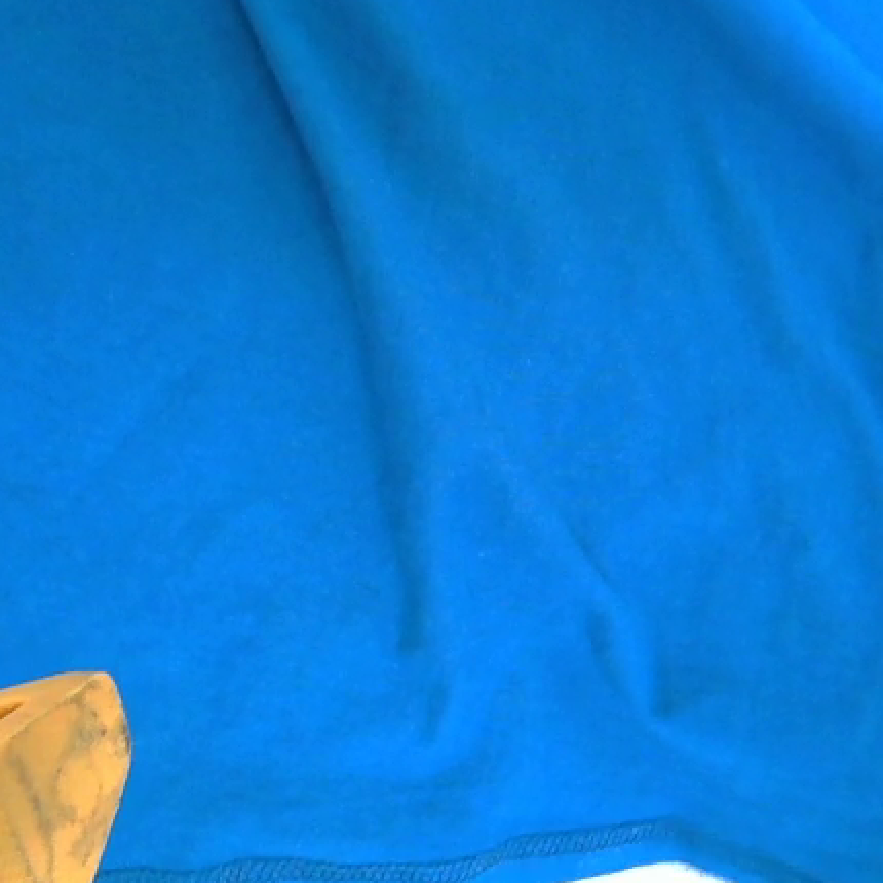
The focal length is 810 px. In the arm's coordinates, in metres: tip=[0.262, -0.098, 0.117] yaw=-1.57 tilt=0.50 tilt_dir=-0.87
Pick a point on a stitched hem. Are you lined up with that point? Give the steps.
Stitched hem: at (366, 871)
Spot straight below the gripper: (339, 500)
Offset right in the picture ≈ 0.003 m
Offset up in the picture ≈ -0.102 m
Picture right, in the arm's axes = (cos(yaw), sin(yaw)) = (cos(-1.57), sin(-1.57)) = (0.001, -1.000)
Picture up, in the arm's axes = (-sin(yaw), cos(yaw)) = (1.000, 0.001)
Move = offset right * picture right + offset up * picture up = 0.003 * (0.001, -1.000) + (-0.102) * (1.000, 0.001) = (-0.102, -0.003) m
New position = tip + move = (0.262, -0.098) + (-0.102, -0.003) = (0.160, -0.101) m
Distance to move = sqrt((-0.102)^2 + (-0.003)^2) = 0.102 m
Lined up (within 0.02 m)? 0.102 >= 0.02, so no
